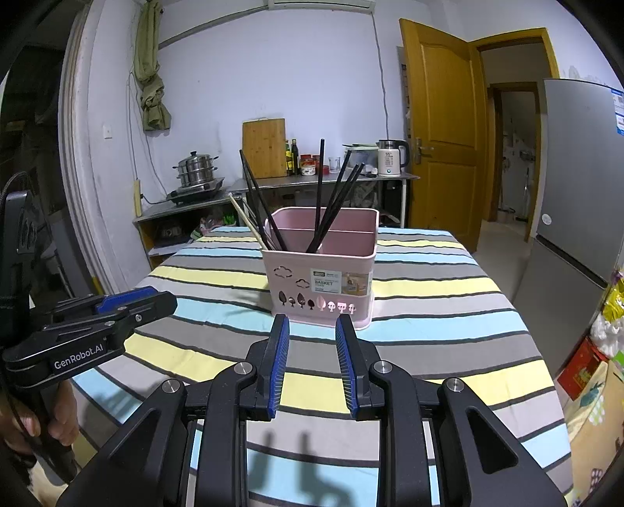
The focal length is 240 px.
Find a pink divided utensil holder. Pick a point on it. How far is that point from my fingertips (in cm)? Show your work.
Where the fingertips would meet: at (312, 328), depth ≈ 12.9 cm
Pink divided utensil holder: at (326, 284), depth ≈ 29.8 cm
Forward = object depth - fingertip depth = 29.8 - 12.9 = 16.9 cm
Right of the fingertips ≈ 1.9 cm
Down from the fingertips ≈ -0.9 cm
Straight-line distance = √(forward² + right² + down²) = √(16.9² + 1.9² + (-0.9)²) = 17.0 cm
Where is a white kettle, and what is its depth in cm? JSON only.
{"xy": [389, 153], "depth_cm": 130.5}
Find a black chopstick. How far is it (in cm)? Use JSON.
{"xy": [276, 231], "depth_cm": 32.9}
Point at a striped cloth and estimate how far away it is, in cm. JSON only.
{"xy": [443, 321], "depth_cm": 29.7}
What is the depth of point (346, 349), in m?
0.092
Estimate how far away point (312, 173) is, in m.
1.587
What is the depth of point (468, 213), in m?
1.694
